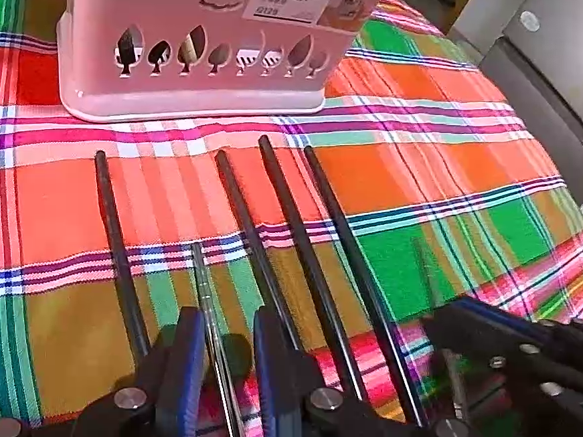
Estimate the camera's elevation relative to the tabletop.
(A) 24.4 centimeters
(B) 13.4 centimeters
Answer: B
